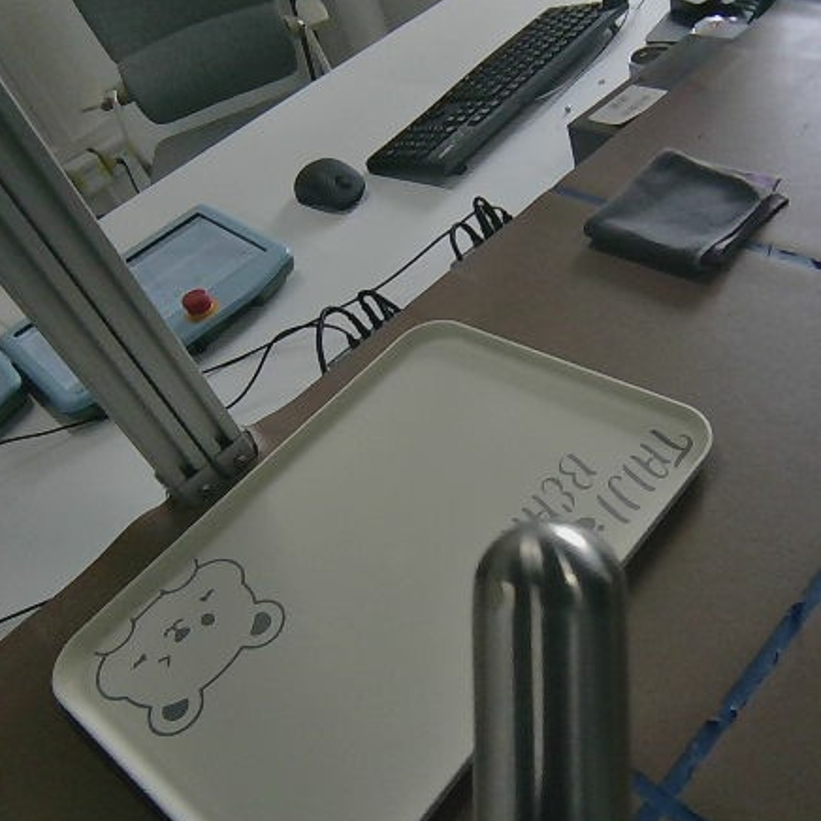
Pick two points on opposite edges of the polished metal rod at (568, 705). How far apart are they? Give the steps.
Real size ~ 1.9 cm
Edges: (476, 707), (626, 705)
Apparent size = sqrt((626 - 476)**2 + (707 - 705)**2) = 150 px
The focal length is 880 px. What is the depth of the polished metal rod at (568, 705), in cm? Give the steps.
Depth = focal length * real size / apparent size = 880 * 1.9 / 150 = 11.1 cm
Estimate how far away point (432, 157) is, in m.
0.977
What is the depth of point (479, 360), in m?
0.649
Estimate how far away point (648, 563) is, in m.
0.488
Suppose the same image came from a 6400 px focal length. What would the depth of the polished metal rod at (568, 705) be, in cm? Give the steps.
Depth = focal length * real size / apparent size = 6400 * 1.9 / 150 = 81.1 cm
